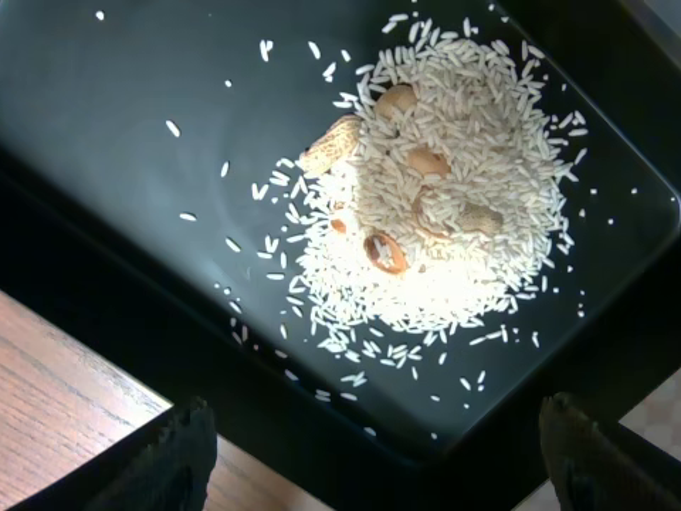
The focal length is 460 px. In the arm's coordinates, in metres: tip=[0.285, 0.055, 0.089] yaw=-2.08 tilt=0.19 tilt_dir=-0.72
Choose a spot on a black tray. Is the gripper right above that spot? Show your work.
Black tray: pixel (41, 118)
Where the gripper would land: (364, 277)
Gap right in the picture ≈ -0.121 m
Gap up in the picture ≈ 0.061 m
Picture right, in the arm's axes = (cos(yaw), sin(yaw)) = (cos(-2.08), sin(-2.08)) = (-0.487, -0.873)
Picture up, in the arm's axes = (-sin(yaw), cos(yaw)) = (0.873, -0.487)
Move = gap right × picture right + gap up × picture up = -0.121 × (-0.487, -0.873) + 0.061 × (0.873, -0.487) = (0.112, 0.076) m
Target = tip + move = (0.285, 0.055) + (0.112, 0.076) = (0.397, 0.131) m
Length of the move = √(0.112² + 0.076²) = 0.135 m
Lined up (within 0.02 m)? 0.135 ≥ 0.02, so no
